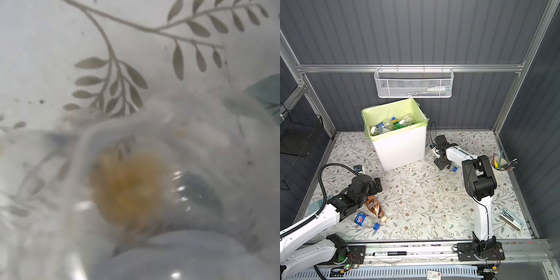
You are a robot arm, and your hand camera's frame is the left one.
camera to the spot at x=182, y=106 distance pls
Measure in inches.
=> 4in
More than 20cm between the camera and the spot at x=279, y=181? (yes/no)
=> No
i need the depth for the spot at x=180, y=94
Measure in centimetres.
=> 10cm
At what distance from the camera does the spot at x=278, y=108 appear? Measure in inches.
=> 4in
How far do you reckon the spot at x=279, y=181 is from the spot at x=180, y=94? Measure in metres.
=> 0.05m
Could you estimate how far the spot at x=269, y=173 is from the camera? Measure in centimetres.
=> 10cm
